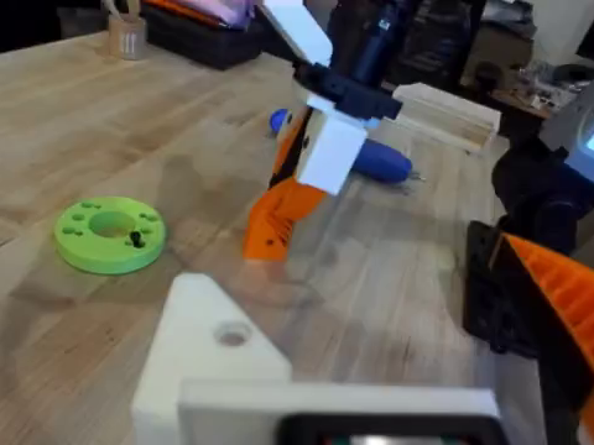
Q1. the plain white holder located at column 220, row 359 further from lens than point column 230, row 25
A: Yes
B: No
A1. B: No

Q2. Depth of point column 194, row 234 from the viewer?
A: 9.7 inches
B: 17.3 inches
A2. B: 17.3 inches

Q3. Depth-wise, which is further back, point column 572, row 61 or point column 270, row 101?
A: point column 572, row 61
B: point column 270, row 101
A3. A: point column 572, row 61

